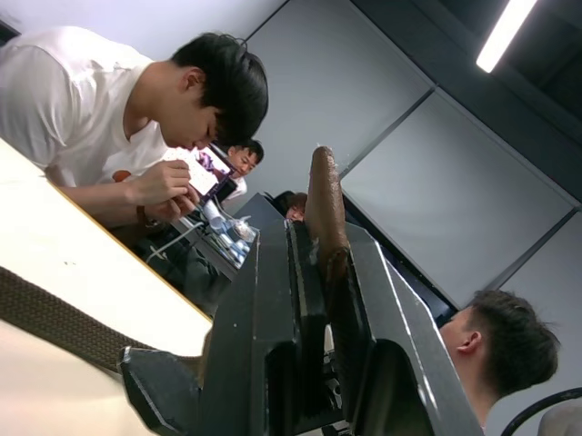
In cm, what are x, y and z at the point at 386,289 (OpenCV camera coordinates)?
(1.7, 1.3, 6.4)

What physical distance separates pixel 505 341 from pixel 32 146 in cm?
99.9

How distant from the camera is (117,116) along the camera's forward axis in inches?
29.30

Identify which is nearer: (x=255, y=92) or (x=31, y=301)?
(x=31, y=301)

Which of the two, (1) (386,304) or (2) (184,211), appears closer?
(1) (386,304)

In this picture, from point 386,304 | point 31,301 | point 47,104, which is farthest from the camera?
point 47,104

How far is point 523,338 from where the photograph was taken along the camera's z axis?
722 millimetres

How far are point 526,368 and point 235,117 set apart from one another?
2.647ft

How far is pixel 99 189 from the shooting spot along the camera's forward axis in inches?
29.82

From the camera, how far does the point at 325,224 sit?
0.07 meters

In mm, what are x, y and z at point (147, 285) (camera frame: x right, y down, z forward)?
(-199, 95, 496)

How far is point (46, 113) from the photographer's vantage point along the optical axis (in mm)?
643

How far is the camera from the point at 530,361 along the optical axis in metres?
0.71

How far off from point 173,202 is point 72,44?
354 mm

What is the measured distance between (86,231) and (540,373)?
869mm

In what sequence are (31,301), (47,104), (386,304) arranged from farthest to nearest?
(47,104), (31,301), (386,304)

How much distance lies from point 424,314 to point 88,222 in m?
0.53

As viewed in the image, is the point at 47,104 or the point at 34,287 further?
the point at 47,104

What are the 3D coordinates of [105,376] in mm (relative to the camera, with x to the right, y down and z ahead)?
(-158, 136, 302)

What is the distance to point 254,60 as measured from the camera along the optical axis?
78.4 cm

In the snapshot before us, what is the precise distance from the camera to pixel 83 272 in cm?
39.4

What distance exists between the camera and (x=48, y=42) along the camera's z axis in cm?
64.7

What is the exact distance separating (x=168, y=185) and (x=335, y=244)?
0.75 m
